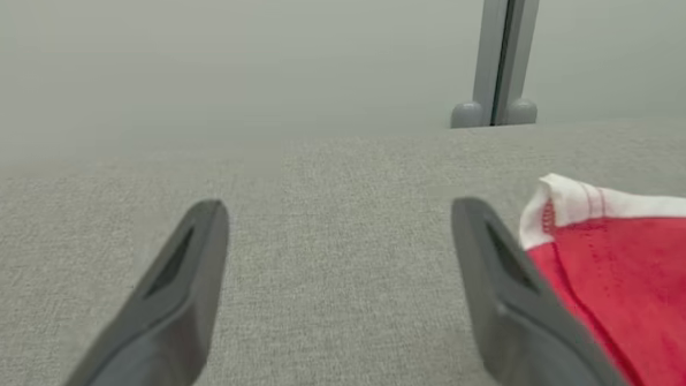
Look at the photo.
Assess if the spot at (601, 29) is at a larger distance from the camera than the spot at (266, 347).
Yep
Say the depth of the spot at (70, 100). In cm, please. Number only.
69.8
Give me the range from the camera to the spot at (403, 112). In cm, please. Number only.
74.6
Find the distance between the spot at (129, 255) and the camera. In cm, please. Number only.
29.3
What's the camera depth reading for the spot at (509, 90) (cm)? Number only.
74.5
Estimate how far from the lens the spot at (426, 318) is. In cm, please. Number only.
24.4
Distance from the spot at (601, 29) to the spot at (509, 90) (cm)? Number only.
13.4
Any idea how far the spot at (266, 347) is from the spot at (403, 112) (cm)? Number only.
55.0
